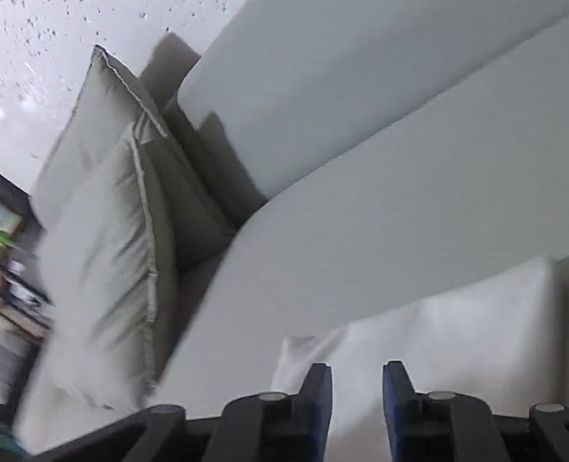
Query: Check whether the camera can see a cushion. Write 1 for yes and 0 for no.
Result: 1
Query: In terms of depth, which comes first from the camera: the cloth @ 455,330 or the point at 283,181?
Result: cloth @ 455,330
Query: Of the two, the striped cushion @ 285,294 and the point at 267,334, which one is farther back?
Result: not in frame
